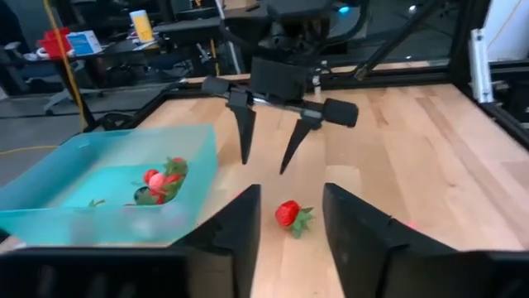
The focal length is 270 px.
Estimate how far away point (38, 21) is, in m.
3.212
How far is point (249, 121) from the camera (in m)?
0.329
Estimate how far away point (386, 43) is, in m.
0.583
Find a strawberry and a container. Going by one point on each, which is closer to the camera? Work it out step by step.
Strawberry: at (293, 215), depth ~ 30.7 cm
Container: at (92, 170), depth ~ 48.9 cm
Depths: 30.7 < 48.9
Closer: strawberry
